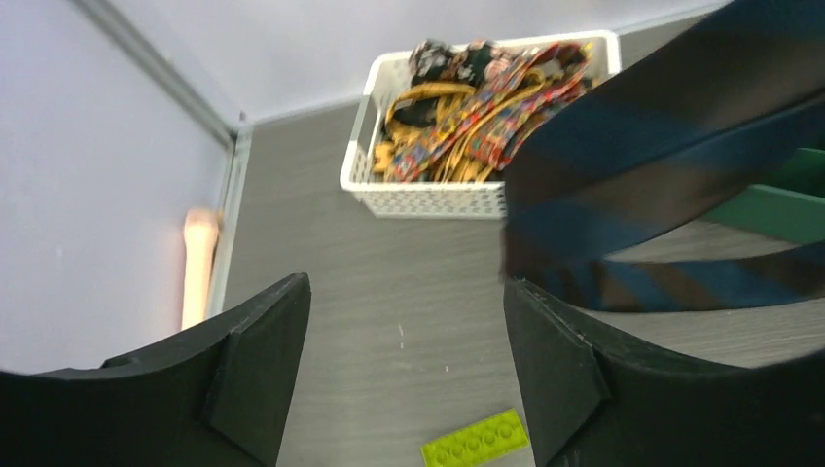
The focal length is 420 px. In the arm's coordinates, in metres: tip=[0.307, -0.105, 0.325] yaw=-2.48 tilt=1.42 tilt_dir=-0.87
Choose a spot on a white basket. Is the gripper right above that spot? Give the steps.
White basket: at (422, 199)
Where the gripper would land: (488, 412)
Error right in the image ≈ -0.047 m
Error up in the image ≈ 0.218 m
Image right, in the arm's axes = (cos(yaw), sin(yaw)) = (cos(-2.48), sin(-2.48)) = (-0.789, -0.614)
Image up, in the arm's axes = (-sin(yaw), cos(yaw)) = (0.614, -0.789)
Move = error right × image right + error up × image up = -0.047 × (-0.789, -0.614) + 0.218 × (0.614, -0.789) = (0.171, -0.143) m
Goal = tip + move = (0.307, -0.105) + (0.171, -0.143) = (0.478, -0.248) m
Distance to move = √(0.171² + (-0.143)²) = 0.223 m
Lined up (within 0.02 m)? 0.223 ≥ 0.02, so no
